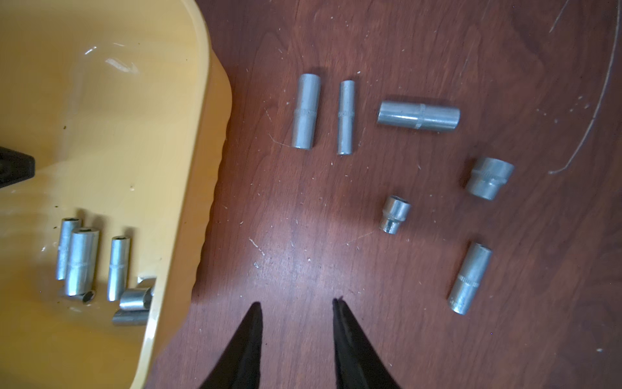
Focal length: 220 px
What's the approach-axis offset to the short wide socket at [396, 208] from the fingertips?
[1] 34 mm [2] 62 mm

[2] 62 mm

Which way should I jog the tool to line it up with the short wide socket at [396, 208], left or right?
[1] right [2] left

[1] right

